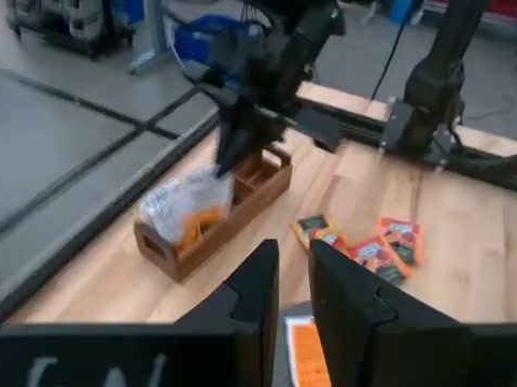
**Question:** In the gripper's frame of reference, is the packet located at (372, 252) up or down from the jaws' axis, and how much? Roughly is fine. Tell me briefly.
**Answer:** It's 18 cm down.

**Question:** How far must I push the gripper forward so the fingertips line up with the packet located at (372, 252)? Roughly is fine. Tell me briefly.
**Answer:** Approximately 34 cm.

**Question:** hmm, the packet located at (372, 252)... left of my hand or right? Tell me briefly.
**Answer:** It's right for the packet located at (372, 252).

